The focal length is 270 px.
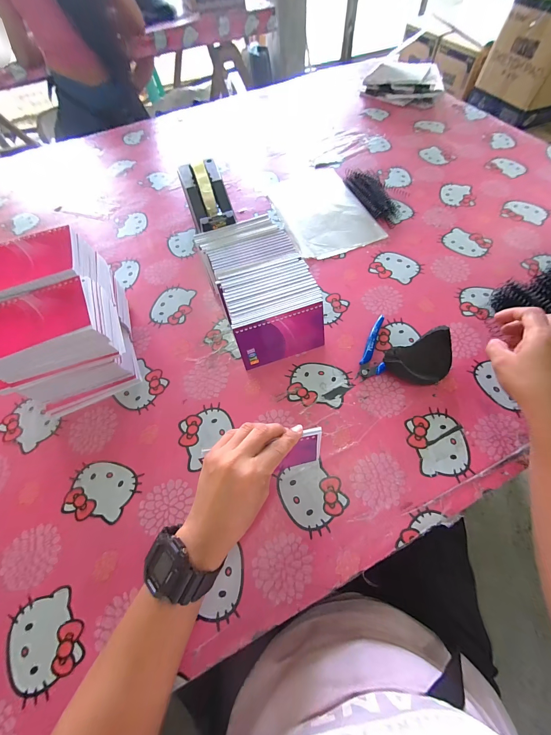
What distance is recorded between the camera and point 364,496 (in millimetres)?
332

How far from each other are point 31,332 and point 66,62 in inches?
58.88

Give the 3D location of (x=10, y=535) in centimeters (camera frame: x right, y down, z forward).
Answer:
(-32.3, 20.5, 32.9)

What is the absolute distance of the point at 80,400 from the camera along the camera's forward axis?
39.5cm

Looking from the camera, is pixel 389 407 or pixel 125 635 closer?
pixel 125 635

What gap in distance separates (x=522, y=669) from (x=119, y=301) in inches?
28.39

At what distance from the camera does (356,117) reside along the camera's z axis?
78.6 centimetres

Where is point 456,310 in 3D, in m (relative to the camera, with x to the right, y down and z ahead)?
(0.299, -0.093, 0.444)

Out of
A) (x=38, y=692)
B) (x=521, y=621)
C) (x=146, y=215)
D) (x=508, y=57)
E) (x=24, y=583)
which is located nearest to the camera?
(x=38, y=692)

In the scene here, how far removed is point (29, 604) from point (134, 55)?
6.054ft

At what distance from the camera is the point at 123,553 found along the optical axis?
0.316m

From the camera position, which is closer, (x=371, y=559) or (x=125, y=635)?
(x=125, y=635)

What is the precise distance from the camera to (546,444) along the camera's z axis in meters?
0.268

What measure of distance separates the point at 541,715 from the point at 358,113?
4.068 feet

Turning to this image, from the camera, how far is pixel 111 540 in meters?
0.321

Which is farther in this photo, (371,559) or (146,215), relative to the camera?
(146,215)

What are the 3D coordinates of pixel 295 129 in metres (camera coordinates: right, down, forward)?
(0.058, -0.695, 0.790)

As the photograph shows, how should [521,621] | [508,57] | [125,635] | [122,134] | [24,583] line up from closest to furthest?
[125,635] → [24,583] → [521,621] → [122,134] → [508,57]

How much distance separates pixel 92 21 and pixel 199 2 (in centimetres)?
65.2

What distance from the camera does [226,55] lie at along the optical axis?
57.72 inches

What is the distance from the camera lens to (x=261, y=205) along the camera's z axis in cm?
59.6

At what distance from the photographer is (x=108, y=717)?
20.3 cm

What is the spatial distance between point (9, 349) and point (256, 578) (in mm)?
371
